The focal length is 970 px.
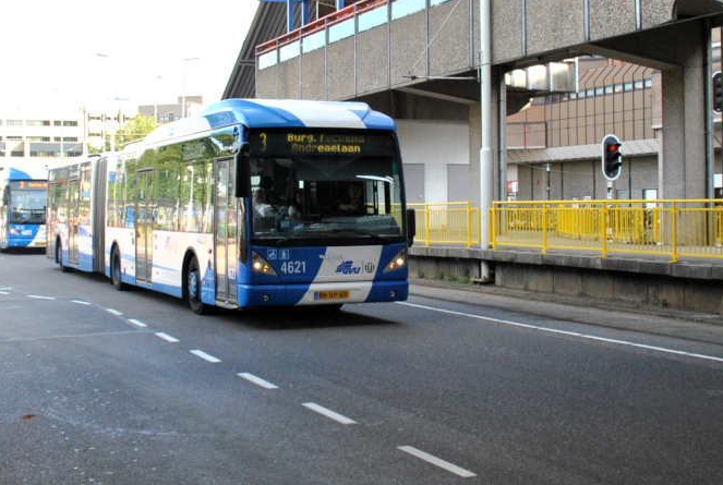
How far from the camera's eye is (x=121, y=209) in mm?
20540

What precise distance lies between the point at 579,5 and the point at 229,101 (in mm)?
10126

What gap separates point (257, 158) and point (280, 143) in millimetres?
394

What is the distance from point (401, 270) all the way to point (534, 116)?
5406 centimetres

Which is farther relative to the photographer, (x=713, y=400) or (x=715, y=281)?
(x=715, y=281)

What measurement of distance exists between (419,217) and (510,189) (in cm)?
3690

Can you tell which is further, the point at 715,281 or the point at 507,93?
the point at 507,93

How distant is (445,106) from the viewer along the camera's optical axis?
3507 centimetres

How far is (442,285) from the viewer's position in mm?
22536

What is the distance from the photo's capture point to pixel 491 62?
24442mm

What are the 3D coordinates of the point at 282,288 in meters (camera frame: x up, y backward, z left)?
(-0.62, -13.34, 1.08)

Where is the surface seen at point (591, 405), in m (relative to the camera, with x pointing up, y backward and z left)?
(-1.38, -8.37, -1.94)

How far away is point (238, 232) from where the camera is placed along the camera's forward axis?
13455 mm

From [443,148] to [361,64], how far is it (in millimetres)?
4878

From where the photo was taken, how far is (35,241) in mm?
39129

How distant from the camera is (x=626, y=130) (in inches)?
2340

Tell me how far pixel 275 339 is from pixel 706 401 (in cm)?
571

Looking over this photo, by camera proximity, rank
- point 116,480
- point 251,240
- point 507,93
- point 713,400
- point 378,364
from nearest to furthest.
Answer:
point 116,480
point 713,400
point 378,364
point 251,240
point 507,93

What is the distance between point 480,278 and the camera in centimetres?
2244

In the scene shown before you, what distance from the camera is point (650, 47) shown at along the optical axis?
2125 centimetres

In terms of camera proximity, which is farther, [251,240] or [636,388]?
[251,240]

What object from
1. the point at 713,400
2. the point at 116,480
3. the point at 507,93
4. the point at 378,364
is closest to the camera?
the point at 116,480

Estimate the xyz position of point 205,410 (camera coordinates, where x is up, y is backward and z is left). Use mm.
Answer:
(-1408, -8245, 1314)
